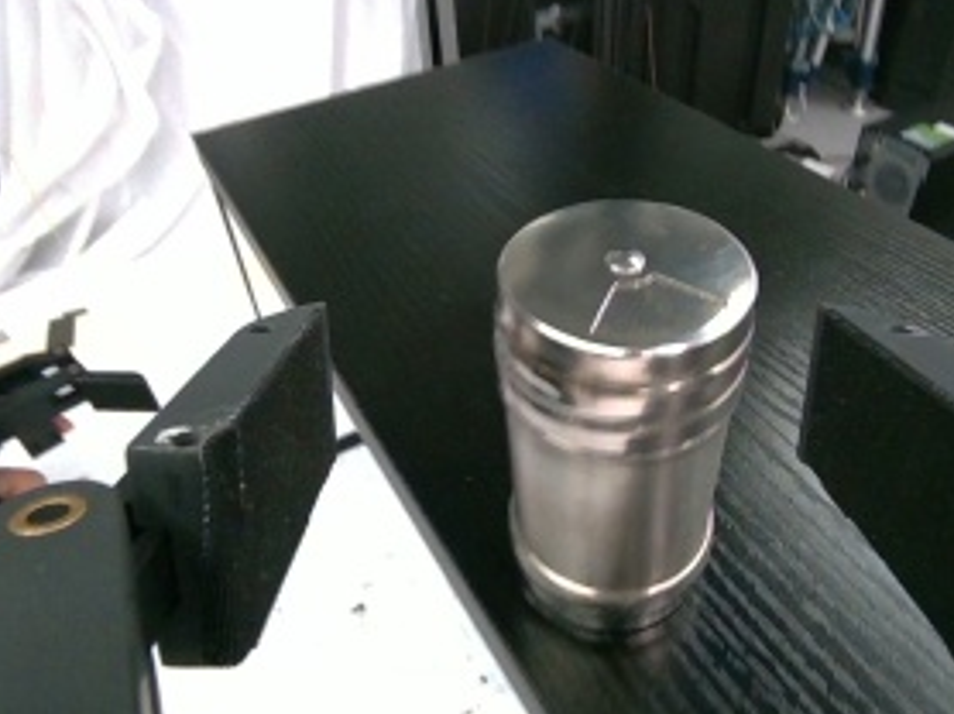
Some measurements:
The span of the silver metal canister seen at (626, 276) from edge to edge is 3 centimetres.
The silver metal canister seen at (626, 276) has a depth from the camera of 12 centimetres.
